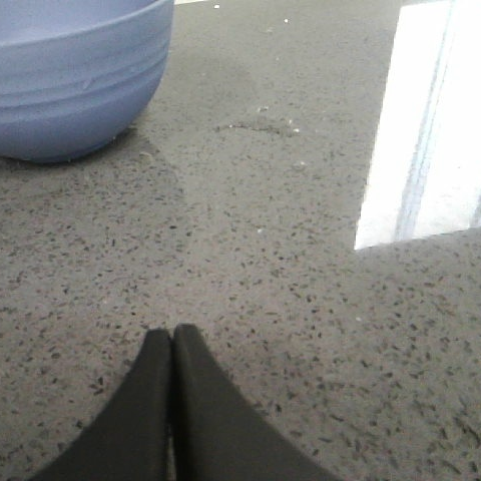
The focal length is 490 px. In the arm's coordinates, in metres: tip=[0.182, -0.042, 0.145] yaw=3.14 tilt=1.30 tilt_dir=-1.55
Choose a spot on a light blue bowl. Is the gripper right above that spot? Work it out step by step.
Light blue bowl: at (30, 71)
Where the gripper would land: (189, 436)
Offset right in the picture ≈ -0.053 m
Offset up in the picture ≈ 0.123 m
Picture right, in the arm's axes = (cos(yaw), sin(yaw)) = (cos(3.14), sin(3.14)) = (-1.000, 0.002)
Picture up, in the arm's axes = (-sin(yaw), cos(yaw)) = (-0.002, -1.000)
Move = offset right × picture right + offset up × picture up = -0.053 × (-1.000, 0.002) + 0.123 × (-0.002, -1.000) = (0.053, -0.123) m
Target = tip + move = (0.182, -0.042) + (0.053, -0.123) = (0.235, -0.165) m
Distance to move = √(0.053² + (-0.123)²) = 0.134 m
Lined up (within 0.02 m)? 0.134 ≥ 0.02, so no
